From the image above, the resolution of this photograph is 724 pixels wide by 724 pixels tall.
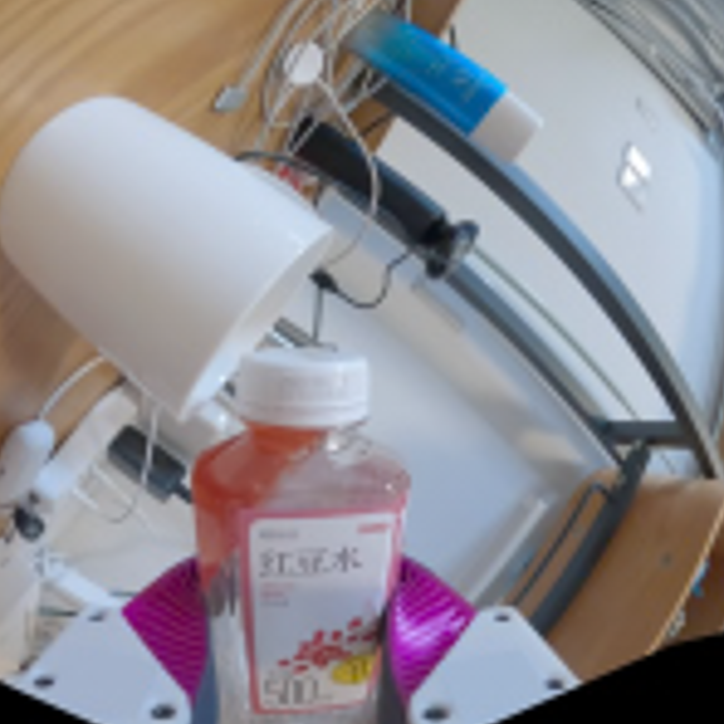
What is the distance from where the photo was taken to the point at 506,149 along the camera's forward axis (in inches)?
8.54

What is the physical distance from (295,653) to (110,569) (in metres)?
0.405

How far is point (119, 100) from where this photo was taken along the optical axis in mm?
101

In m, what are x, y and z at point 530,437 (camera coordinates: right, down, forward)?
(0.220, 0.093, 0.515)

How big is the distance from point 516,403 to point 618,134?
0.650 meters

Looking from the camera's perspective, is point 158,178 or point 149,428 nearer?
point 158,178

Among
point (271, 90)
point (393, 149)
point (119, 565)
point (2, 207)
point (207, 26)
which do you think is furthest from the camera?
point (393, 149)

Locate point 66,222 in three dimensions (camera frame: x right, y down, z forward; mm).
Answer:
(-74, -38, 87)

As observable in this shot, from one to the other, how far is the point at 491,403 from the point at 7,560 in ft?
1.712

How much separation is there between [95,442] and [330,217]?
0.334 metres

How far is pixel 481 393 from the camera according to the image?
19.63 inches

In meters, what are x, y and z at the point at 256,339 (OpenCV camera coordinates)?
(-0.041, -0.009, 0.163)

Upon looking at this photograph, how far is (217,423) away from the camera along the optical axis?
0.291m

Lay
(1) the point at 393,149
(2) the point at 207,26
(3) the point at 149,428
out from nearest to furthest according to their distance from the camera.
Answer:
(2) the point at 207,26 → (3) the point at 149,428 → (1) the point at 393,149

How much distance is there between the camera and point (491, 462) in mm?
497

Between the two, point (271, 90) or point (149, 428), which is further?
point (149, 428)

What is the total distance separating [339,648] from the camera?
0.099 meters

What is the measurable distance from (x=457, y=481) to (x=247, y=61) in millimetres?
459

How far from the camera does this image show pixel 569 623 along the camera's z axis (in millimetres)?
354

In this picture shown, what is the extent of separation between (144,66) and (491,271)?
0.441 meters

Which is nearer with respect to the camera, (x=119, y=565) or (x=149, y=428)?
(x=149, y=428)

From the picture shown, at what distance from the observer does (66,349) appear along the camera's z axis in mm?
193

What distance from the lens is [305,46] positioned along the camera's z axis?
164mm
